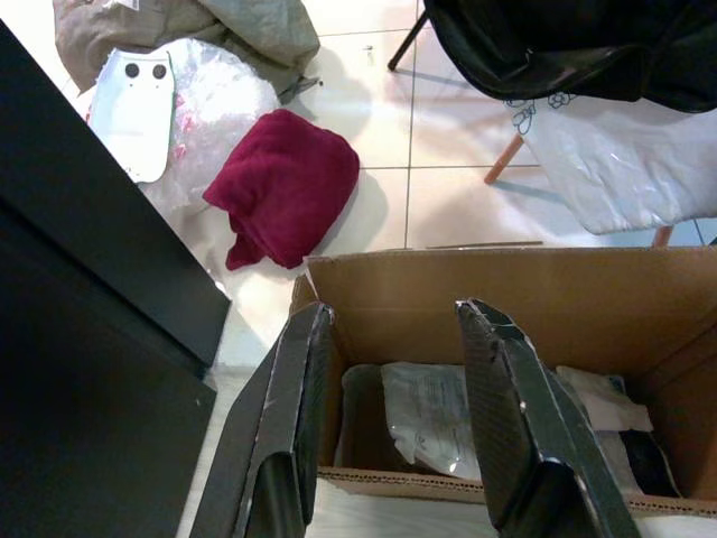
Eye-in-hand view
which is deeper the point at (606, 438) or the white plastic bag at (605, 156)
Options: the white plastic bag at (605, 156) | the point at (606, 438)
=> the white plastic bag at (605, 156)
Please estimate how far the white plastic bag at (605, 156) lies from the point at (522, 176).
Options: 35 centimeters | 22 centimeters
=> 35 centimeters
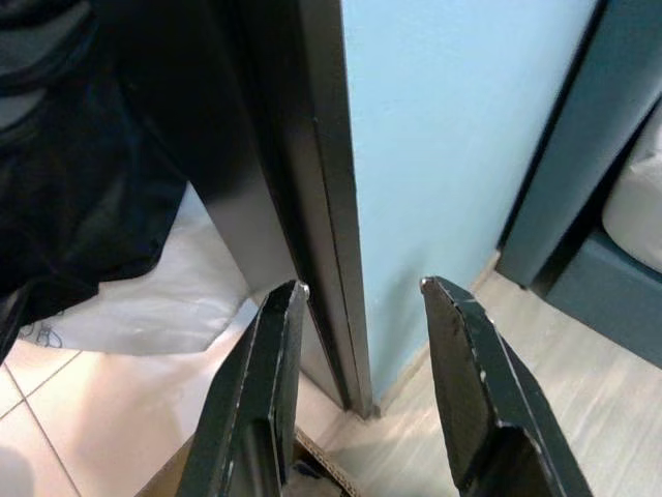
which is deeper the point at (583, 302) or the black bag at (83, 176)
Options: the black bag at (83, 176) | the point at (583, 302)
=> the point at (583, 302)
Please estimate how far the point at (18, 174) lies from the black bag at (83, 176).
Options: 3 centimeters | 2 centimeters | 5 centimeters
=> 5 centimeters
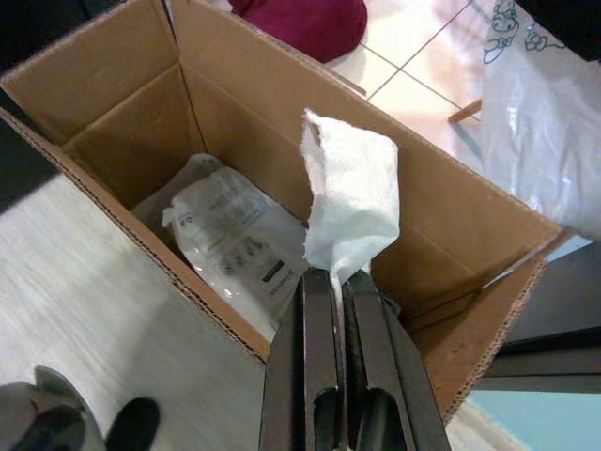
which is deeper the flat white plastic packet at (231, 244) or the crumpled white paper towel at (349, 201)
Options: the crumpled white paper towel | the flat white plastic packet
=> the flat white plastic packet
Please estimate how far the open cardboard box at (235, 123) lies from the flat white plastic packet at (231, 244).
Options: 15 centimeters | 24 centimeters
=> 15 centimeters
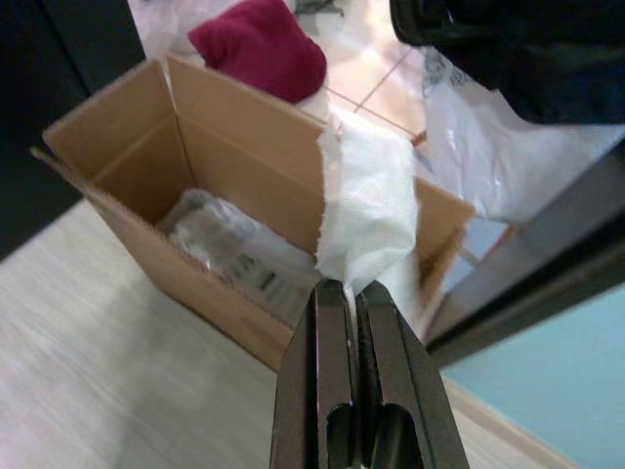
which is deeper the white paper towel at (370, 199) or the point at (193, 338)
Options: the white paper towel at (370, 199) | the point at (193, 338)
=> the point at (193, 338)
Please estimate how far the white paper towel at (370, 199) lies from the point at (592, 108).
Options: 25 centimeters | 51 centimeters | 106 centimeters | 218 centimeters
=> 51 centimeters
